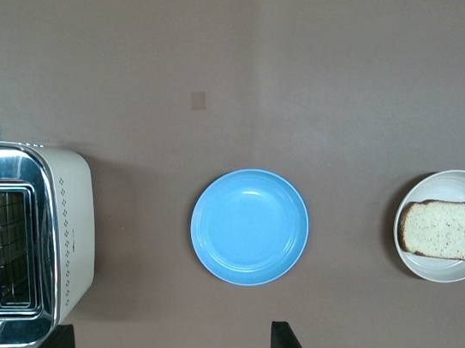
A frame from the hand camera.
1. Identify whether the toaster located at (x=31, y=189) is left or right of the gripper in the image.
left
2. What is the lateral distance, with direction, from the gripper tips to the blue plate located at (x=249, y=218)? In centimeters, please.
10.1 to the right
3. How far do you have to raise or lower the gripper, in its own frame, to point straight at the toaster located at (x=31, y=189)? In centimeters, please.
6.2 up
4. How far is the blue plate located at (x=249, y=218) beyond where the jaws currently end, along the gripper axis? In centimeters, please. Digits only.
40.6
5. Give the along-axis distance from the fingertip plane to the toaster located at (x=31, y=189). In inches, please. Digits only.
8.6
